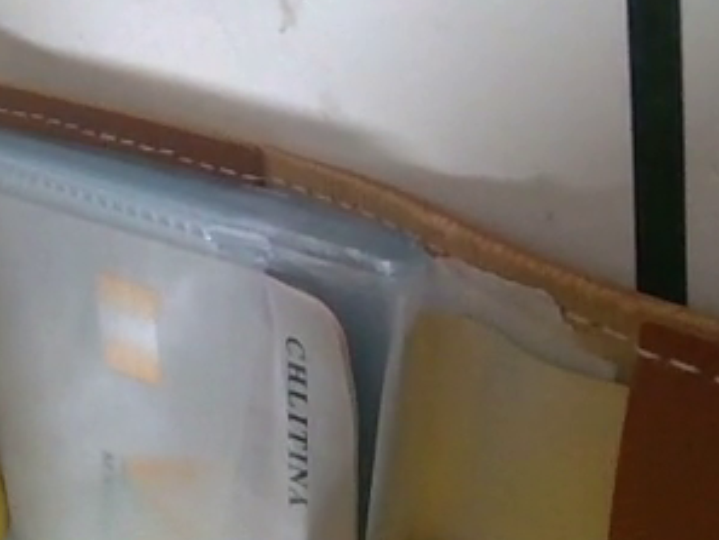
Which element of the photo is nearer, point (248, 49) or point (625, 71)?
point (625, 71)

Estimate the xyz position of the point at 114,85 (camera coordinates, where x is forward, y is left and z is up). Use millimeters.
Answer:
(108, 28, 21)

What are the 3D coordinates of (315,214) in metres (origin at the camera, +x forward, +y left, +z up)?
(0.086, 0.004, 0.005)

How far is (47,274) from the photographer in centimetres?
10.7

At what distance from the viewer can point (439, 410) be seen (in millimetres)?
82

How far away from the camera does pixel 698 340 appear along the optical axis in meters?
0.067

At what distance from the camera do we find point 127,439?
10.7cm

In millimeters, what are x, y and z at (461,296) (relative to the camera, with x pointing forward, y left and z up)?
(78, -8, -2)

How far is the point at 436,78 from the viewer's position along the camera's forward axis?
0.080m

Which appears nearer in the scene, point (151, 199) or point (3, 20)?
point (151, 199)

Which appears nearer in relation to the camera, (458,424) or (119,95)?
(458,424)

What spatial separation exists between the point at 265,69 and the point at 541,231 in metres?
0.033

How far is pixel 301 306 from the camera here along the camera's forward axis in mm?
84

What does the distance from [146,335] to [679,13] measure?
61 millimetres

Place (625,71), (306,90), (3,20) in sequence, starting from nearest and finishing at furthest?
(625,71)
(306,90)
(3,20)

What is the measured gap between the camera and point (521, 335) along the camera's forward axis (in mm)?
76

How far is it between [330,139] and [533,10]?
0.024 m

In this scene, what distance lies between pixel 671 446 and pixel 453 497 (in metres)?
0.021

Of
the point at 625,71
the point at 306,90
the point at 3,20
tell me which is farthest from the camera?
the point at 3,20

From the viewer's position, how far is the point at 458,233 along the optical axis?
80mm

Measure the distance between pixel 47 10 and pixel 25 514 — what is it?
0.065 metres

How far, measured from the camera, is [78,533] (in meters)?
0.119
